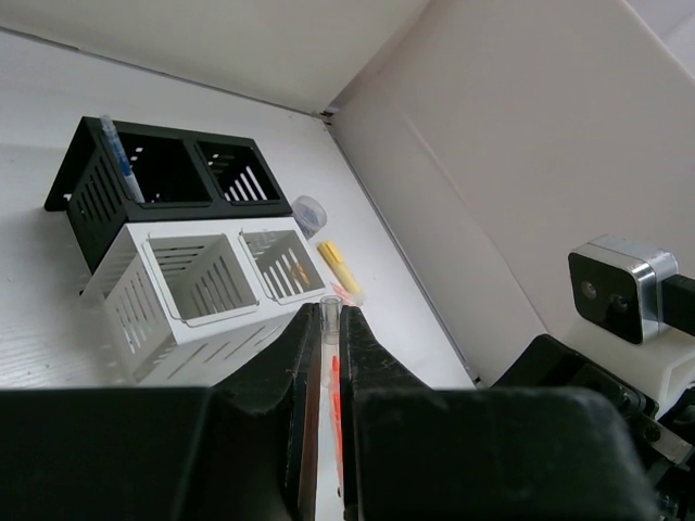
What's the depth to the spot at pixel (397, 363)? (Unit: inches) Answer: around 3.7 in
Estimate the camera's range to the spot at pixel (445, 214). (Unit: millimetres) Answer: around 891 mm
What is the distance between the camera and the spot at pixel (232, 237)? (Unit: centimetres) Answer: around 39.3 cm
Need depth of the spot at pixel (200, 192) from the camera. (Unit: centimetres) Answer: around 40.9 cm
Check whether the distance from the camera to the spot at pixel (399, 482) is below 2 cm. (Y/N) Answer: N
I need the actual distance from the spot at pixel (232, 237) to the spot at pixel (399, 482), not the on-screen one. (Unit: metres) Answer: around 0.382 m
